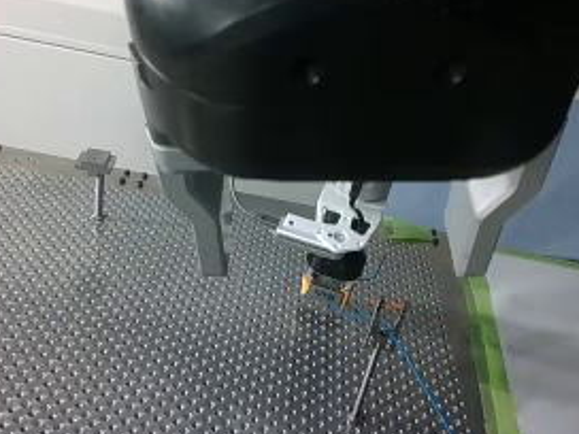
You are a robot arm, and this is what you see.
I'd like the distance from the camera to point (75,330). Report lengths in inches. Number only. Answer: 29.6
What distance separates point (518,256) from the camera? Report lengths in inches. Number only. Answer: 43.9
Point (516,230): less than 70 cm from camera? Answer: no
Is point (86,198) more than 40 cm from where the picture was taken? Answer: yes
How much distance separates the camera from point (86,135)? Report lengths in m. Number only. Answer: 1.554
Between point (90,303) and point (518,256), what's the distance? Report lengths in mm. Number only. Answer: 715
